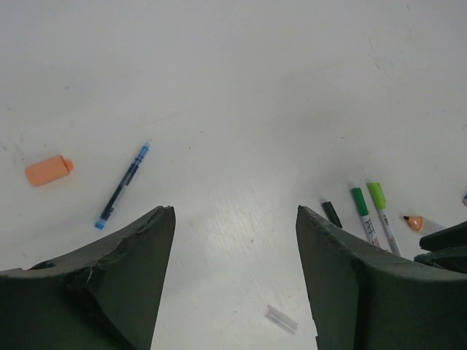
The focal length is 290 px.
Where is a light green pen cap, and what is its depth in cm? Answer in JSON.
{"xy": [375, 189], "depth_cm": 41.7}
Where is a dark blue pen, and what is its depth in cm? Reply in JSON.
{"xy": [132, 170], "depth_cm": 34.6}
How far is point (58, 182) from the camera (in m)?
0.331
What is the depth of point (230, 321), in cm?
34.5
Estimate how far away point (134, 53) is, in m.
0.381
